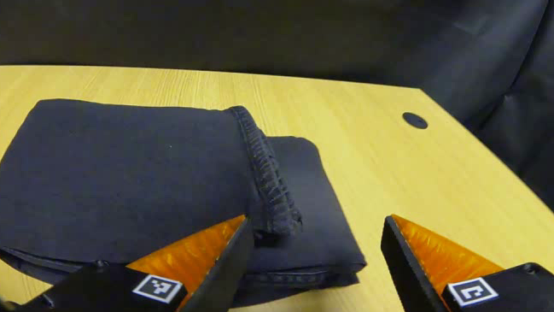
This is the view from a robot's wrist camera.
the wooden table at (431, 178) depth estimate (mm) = 335
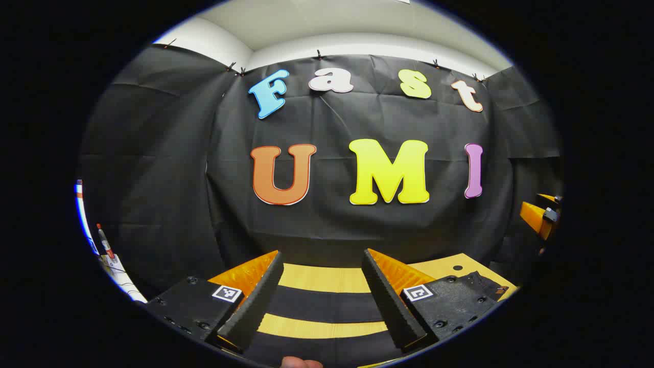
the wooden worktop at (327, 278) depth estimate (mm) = 563
